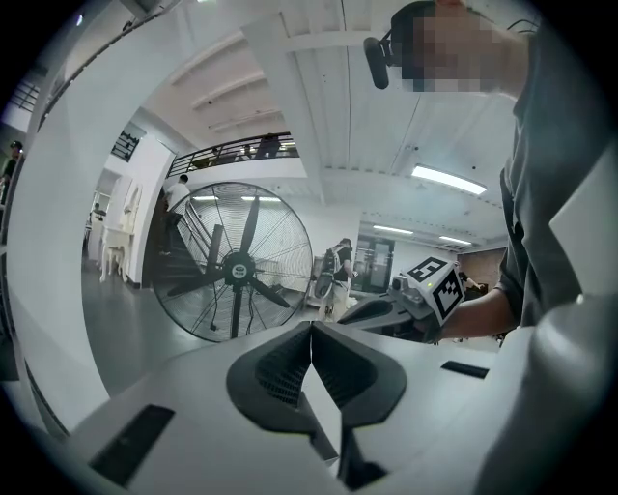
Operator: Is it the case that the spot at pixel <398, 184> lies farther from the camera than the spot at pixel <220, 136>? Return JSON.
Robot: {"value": false}
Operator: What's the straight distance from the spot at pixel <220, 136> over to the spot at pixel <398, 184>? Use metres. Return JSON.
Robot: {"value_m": 5.81}
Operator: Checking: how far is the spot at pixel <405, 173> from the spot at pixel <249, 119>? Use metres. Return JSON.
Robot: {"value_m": 4.52}
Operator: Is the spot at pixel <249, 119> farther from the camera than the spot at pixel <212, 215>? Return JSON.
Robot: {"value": true}
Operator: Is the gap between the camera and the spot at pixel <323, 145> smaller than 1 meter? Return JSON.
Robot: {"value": false}
